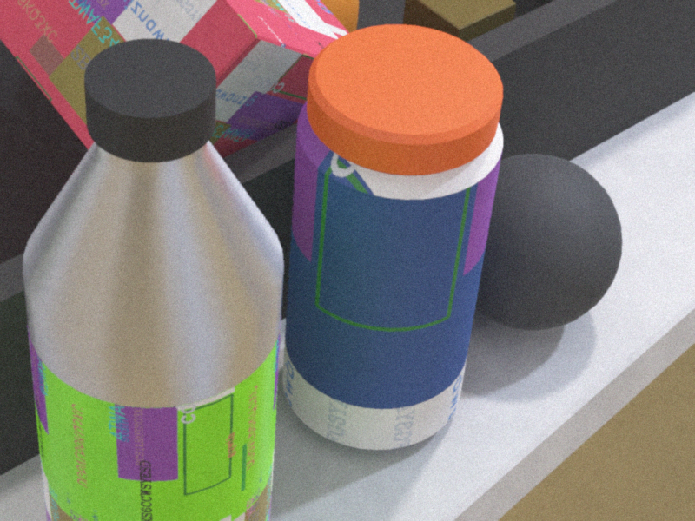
> I'm trying to figure out if the jar at 388,232 or the spot at pixel 624,458 is closer to the camera. Which?
The jar at 388,232.
> Next, the distance between the ball at 547,244 and the bottle at 154,308. Give it in millimeters.
Approximately 197 mm.
> The spot at pixel 493,224: more than 1000 mm from the lens or not?
No.
> From the camera's point of view, which is nearer: the bottle at 154,308 or the ball at 547,244?
The bottle.
> I'd like to know which is nearer the camera: the spot at pixel 109,30 or the spot at pixel 34,283.
The spot at pixel 34,283.
> The spot at pixel 296,247 or the spot at pixel 129,468: which one is farther away from the camera?
The spot at pixel 296,247.
> how far away is the spot at pixel 146,370 from the camera in this shot
Give it in millimeters.
Approximately 388 mm.
